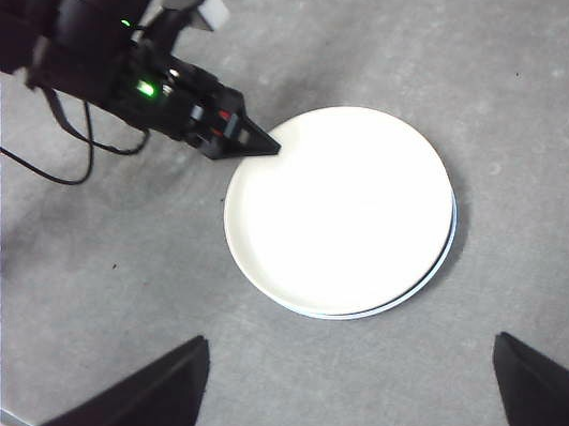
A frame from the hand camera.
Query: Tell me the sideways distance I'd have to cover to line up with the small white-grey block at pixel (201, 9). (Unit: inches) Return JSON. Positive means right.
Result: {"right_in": -4.5}
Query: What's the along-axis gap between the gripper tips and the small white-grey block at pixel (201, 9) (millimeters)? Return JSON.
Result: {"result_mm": 306}
